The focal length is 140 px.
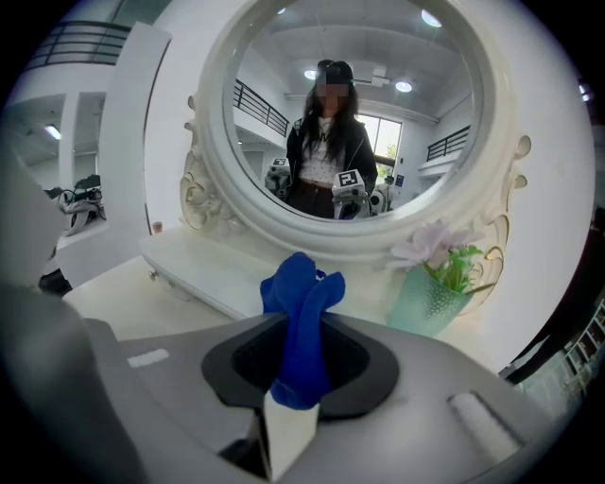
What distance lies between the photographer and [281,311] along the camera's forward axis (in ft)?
0.334

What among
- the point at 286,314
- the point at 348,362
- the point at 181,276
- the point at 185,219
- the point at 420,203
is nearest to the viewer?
the point at 348,362

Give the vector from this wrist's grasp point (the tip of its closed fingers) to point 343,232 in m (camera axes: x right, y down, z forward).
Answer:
(0.060, -0.066, 0.076)

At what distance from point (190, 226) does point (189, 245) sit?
0.213 feet

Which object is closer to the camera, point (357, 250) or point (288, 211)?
point (357, 250)

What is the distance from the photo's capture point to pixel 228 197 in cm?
22.1

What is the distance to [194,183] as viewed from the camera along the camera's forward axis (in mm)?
246

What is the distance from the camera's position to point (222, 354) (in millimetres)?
47

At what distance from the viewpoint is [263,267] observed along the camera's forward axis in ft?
0.823

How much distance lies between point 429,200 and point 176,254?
42.5cm

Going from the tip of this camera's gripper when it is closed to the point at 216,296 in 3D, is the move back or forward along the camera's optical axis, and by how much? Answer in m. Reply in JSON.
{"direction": "forward", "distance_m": 0.065}

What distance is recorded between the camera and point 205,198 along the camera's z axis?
0.251 meters

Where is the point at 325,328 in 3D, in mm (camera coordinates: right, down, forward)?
(15, 56, 84)

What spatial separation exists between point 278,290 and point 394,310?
0.163 metres

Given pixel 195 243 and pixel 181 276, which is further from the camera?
pixel 195 243

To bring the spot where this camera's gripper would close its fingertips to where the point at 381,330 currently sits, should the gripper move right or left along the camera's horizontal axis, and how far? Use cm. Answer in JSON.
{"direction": "right", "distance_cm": 5.3}

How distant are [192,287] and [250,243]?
0.121 m

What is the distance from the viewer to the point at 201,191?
244 millimetres

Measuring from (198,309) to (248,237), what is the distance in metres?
0.177

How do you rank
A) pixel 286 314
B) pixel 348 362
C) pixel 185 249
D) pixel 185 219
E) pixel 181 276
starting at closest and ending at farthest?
pixel 348 362 → pixel 286 314 → pixel 181 276 → pixel 185 249 → pixel 185 219

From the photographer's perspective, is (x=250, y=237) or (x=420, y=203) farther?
(x=250, y=237)

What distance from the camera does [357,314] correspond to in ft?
0.615

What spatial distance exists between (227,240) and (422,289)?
12.88 inches

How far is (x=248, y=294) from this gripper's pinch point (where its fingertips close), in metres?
0.112

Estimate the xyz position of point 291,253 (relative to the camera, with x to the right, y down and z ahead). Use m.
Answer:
(-0.018, 0.019, 0.224)

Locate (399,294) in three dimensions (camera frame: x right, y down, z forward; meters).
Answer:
(0.127, 0.069, 0.161)

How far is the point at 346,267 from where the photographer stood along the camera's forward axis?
0.199m
